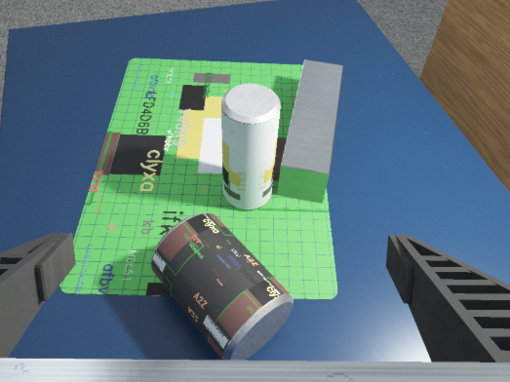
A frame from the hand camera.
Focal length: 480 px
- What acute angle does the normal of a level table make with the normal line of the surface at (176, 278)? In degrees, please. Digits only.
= 58
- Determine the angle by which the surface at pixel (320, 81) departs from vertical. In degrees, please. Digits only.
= 90
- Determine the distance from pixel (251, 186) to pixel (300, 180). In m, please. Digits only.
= 0.056
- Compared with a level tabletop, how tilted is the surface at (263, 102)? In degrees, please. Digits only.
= 0
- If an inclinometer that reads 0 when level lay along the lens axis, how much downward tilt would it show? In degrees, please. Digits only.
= 52
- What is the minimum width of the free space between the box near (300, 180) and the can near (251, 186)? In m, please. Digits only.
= 0.006
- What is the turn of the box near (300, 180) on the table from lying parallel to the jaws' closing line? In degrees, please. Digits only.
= 80
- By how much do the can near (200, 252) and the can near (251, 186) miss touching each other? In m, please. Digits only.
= 0.045
